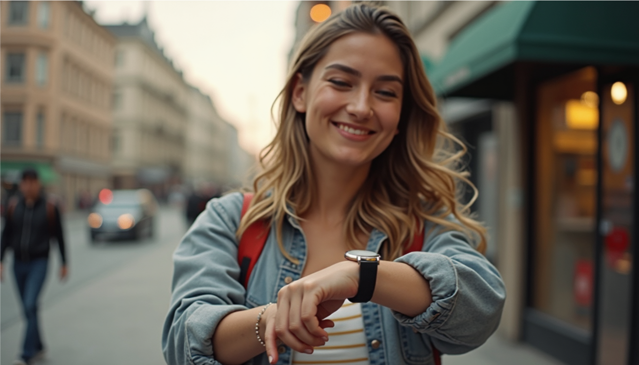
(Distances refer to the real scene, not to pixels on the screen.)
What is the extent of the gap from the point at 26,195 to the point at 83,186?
2.55 meters

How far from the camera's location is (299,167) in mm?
1690

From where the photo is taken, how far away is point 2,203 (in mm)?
3223

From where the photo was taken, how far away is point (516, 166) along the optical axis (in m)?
6.02

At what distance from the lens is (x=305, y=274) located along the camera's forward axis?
1.56 m

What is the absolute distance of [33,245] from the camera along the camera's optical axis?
545 cm

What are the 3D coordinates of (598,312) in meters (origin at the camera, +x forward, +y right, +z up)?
(4.68, 2.57, -1.19)

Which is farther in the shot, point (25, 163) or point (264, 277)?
point (25, 163)

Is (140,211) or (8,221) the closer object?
(8,221)

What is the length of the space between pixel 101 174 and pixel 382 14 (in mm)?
2544

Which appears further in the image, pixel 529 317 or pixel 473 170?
pixel 473 170

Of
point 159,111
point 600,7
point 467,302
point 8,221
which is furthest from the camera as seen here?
point 159,111

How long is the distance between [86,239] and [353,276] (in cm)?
1801

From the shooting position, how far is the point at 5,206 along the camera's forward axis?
4.89m

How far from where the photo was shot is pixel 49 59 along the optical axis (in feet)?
8.02

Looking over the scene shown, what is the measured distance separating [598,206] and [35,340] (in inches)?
219

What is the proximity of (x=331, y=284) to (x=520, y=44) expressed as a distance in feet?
11.9

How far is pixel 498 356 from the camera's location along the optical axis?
5391 millimetres

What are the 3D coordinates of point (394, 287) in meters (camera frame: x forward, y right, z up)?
(1.18, 0.17, -0.24)

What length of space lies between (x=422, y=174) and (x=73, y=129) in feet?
6.63

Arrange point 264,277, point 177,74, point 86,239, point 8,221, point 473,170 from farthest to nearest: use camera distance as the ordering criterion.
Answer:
point 177,74
point 86,239
point 473,170
point 8,221
point 264,277

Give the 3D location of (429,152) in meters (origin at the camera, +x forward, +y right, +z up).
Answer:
(1.77, 0.38, 0.10)

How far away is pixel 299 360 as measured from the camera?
4.75 ft
